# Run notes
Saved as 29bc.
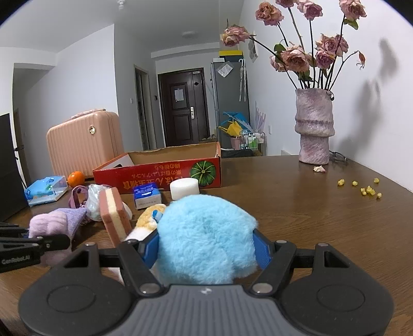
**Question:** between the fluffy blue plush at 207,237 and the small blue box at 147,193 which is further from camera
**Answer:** The small blue box is more distant.

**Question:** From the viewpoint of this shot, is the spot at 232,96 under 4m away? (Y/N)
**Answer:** Y

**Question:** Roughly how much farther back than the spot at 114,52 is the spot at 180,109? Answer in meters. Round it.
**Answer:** 2.4m.

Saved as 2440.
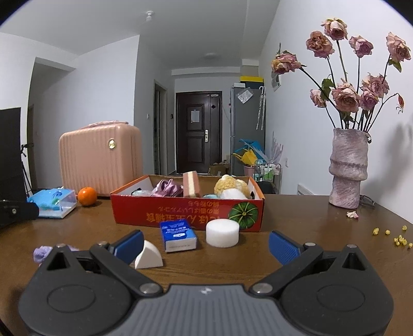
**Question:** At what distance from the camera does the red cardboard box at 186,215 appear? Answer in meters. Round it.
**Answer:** The depth is 0.4m.

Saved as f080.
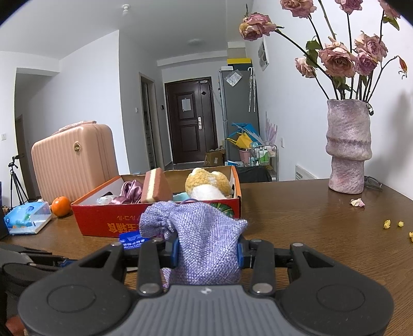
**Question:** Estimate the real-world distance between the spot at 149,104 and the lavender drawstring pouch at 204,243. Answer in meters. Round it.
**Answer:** The distance is about 4.3m.

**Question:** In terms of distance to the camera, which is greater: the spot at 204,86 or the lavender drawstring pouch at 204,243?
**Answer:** That's the spot at 204,86.

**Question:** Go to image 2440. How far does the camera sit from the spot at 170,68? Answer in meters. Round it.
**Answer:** The depth is 4.0m.

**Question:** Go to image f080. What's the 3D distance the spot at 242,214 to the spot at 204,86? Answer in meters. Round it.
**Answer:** Best guess: 4.7m.

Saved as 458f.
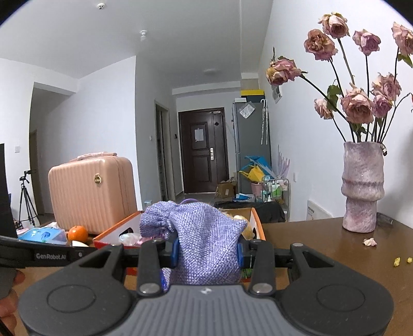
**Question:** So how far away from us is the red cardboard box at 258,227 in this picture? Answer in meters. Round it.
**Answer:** Its depth is about 0.4m.

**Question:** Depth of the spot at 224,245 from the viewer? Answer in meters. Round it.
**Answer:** I'd estimate 0.1m.

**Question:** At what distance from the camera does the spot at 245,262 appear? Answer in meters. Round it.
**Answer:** Somewhere near 0.1m.

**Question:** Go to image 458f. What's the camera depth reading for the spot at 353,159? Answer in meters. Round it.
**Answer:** Looks like 0.4m.

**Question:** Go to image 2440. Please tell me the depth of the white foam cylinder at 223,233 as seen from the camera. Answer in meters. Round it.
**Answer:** It's 0.3m away.

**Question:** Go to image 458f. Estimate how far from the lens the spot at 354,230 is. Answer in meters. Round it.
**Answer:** Maybe 0.4m.

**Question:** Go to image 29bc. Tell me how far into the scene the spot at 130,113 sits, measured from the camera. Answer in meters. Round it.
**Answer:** About 3.0m from the camera.

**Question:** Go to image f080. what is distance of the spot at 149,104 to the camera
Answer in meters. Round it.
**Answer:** I'd say 3.8m.

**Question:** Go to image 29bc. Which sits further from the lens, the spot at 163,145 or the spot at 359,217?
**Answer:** The spot at 163,145 is the more distant one.

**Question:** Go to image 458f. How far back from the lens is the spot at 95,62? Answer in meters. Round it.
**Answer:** The depth is 2.3m.

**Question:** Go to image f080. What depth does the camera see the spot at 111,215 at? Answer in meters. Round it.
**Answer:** About 0.3m.

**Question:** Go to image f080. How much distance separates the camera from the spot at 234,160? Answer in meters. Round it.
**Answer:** It's roughly 3.0m from the lens.

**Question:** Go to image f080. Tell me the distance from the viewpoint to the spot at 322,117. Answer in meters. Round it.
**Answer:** About 0.9m.

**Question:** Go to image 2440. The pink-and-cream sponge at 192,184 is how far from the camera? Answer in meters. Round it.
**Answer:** The camera is 0.4m from the pink-and-cream sponge at 192,184.

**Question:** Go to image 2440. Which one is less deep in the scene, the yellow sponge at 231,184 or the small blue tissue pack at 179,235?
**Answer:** The small blue tissue pack is closer to the camera.

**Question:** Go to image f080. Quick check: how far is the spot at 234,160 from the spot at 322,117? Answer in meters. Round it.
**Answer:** 2.2m

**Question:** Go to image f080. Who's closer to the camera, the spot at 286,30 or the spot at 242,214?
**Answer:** That's the spot at 242,214.

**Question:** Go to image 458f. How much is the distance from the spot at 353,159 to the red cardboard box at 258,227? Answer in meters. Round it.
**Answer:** It's about 0.3m.

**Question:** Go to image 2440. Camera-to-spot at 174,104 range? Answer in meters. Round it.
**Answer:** Around 4.6m.

